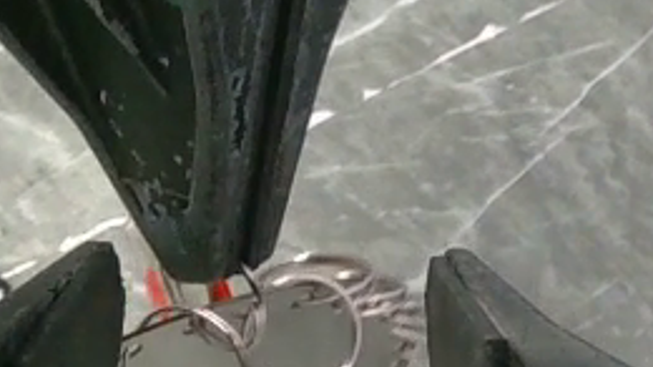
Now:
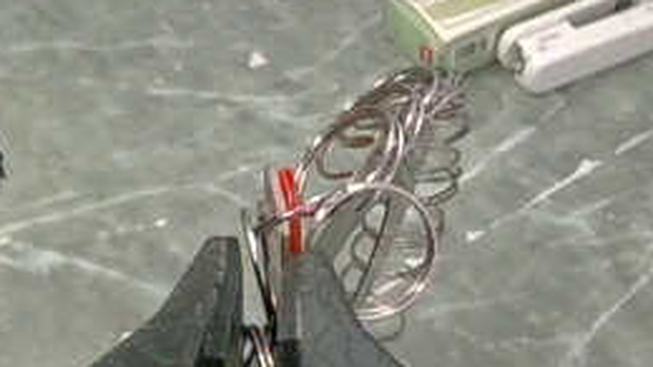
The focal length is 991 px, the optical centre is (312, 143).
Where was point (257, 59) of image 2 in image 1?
out of view
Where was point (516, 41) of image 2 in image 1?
out of view
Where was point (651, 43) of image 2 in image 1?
out of view
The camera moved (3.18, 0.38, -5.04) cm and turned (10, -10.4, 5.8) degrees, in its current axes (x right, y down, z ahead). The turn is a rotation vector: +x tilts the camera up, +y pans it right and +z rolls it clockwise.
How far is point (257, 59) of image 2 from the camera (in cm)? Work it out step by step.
Same point in image 1: out of view, so can't triangulate
Estimated depth: about 61.3 cm
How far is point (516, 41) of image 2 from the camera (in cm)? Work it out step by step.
Same point in image 1: out of view, so can't triangulate
Estimated depth: about 58.4 cm
